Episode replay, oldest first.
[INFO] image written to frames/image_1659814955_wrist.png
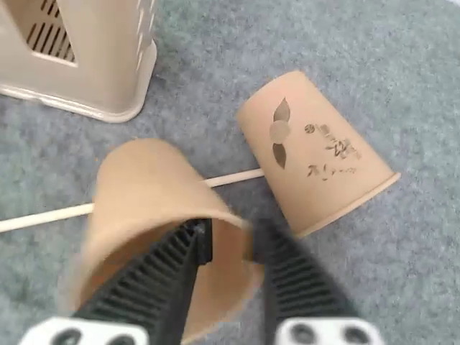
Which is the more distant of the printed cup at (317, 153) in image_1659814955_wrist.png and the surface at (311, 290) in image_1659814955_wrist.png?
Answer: printed cup at (317, 153) in image_1659814955_wrist.png
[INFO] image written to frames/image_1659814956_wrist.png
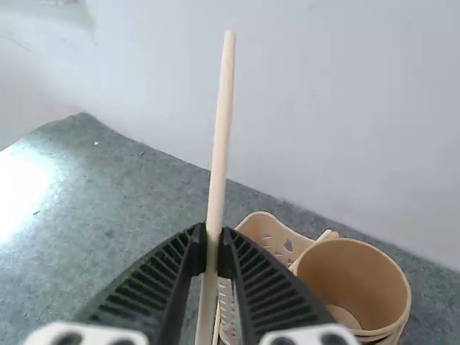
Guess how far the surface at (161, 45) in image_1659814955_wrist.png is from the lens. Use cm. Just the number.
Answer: 23.5
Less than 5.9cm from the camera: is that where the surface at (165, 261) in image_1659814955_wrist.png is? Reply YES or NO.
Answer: NO
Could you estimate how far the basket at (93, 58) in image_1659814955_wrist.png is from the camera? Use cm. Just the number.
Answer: 15.0
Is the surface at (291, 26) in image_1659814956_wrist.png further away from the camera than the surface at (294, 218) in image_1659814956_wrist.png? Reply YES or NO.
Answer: NO
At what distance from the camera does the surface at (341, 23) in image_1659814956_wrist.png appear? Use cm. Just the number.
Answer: 33.2
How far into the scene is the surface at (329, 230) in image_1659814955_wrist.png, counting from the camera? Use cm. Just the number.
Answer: 23.3
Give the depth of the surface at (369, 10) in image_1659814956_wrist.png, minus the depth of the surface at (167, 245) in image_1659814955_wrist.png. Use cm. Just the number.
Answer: 20.6
